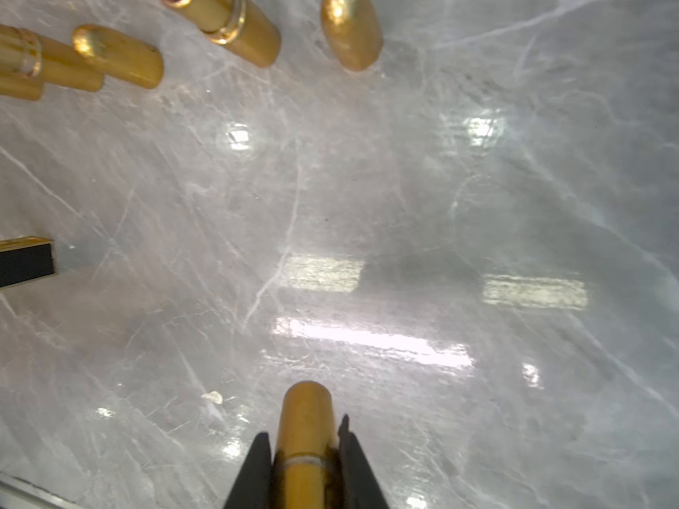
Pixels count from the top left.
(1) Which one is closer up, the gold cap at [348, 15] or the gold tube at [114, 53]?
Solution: gold cap
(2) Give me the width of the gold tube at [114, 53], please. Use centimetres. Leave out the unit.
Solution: 1.8
